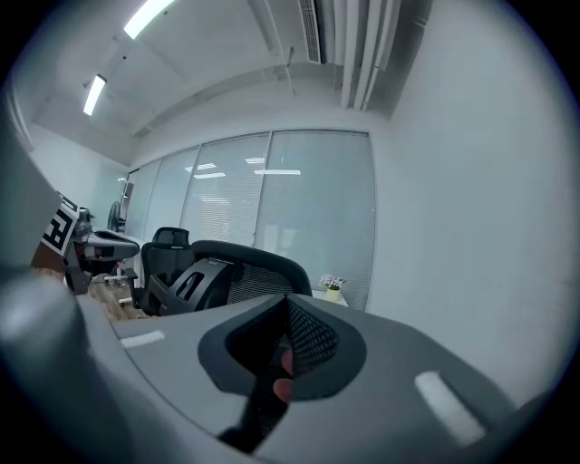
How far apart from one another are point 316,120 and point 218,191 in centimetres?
167.4

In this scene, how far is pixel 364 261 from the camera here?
4.434 ft

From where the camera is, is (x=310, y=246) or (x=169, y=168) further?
(x=169, y=168)

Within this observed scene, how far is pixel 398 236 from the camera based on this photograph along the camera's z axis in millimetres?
1260

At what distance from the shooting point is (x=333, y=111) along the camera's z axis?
1545 mm

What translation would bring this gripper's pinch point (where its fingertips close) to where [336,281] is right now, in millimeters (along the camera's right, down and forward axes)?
(443, 419, 1068)

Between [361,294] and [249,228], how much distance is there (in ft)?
4.874

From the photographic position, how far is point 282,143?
1.645 meters

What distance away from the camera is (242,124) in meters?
1.792

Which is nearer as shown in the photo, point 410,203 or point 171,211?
point 410,203

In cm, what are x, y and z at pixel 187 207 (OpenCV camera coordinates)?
(-159.8, -35.7, 185.5)

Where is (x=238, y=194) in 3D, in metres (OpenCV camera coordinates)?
(-0.651, -0.460, 1.694)

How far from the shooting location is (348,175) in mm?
1457

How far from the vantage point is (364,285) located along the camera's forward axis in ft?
4.346

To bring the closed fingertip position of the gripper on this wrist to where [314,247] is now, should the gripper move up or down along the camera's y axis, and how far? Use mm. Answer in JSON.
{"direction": "down", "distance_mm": 143}

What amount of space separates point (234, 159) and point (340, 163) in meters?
1.438

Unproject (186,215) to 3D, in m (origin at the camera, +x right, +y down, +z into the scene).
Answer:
(-1.599, -0.227, 1.843)

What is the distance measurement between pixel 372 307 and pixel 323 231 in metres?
1.018

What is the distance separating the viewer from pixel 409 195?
124.1 cm

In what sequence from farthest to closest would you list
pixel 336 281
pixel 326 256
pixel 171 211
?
pixel 171 211 → pixel 326 256 → pixel 336 281

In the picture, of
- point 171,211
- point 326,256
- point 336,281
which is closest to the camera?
point 336,281

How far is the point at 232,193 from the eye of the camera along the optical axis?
171.3cm

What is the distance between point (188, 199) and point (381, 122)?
307.9 centimetres

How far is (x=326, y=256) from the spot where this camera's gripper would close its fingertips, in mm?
1408

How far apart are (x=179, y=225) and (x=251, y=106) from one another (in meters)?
2.288

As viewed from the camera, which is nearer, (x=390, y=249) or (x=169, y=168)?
(x=390, y=249)

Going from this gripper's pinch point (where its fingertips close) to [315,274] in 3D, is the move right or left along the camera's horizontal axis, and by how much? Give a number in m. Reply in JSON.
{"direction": "right", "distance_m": 0.298}
